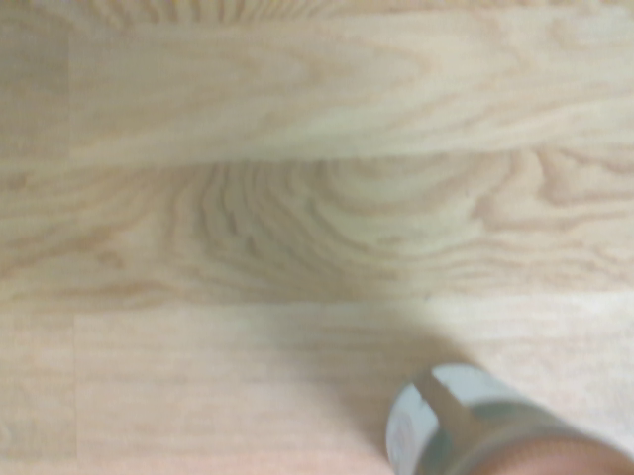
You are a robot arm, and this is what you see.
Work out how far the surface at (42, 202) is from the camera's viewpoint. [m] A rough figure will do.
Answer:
0.21 m.
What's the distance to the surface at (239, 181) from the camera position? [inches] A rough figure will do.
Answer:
8 in.
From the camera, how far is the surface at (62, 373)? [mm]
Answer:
205 mm.
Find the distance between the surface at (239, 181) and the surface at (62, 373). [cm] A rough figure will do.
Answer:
9 cm.
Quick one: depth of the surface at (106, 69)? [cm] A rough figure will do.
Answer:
21 cm.
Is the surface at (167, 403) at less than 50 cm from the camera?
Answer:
Yes.
